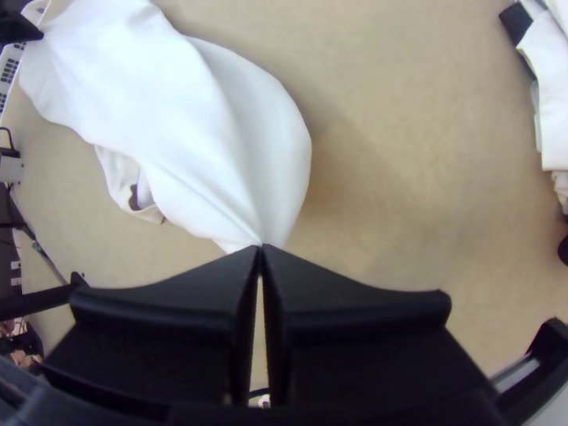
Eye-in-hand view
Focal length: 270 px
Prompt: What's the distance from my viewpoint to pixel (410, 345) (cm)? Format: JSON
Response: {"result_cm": 4.0}

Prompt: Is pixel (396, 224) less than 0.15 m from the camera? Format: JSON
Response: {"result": false}

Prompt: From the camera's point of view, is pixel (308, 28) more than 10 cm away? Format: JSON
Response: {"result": true}

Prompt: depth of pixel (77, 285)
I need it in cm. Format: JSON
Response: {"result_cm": 30.4}

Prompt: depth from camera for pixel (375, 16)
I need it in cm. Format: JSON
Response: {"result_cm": 19.9}

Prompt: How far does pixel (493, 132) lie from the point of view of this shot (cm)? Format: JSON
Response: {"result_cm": 18.3}

